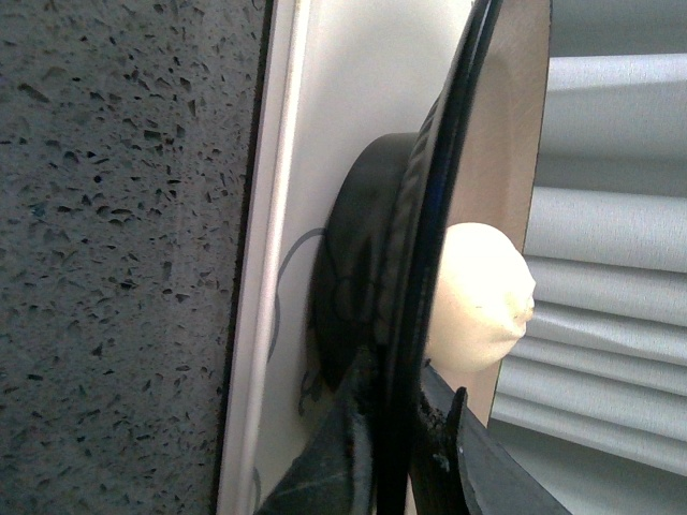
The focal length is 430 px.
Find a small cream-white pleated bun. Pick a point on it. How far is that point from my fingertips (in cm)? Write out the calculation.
Where the fingertips would meet: pixel (377, 358), depth: about 10.0 cm
Small cream-white pleated bun: pixel (483, 308), depth: about 13.9 cm
Forward = object depth - fingertip depth = 13.9 - 10.0 = 3.9 cm
Right of the fingertips: about 3.8 cm
Down from the fingertips: about -0.8 cm
Straight-line distance = sqrt(forward^2 + right^2 + down^2) = sqrt(3.9^2 + 3.8^2 + (-0.8)^2) = 5.5 cm
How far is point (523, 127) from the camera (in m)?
0.200
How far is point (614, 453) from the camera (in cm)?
33.7
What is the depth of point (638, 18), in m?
0.355
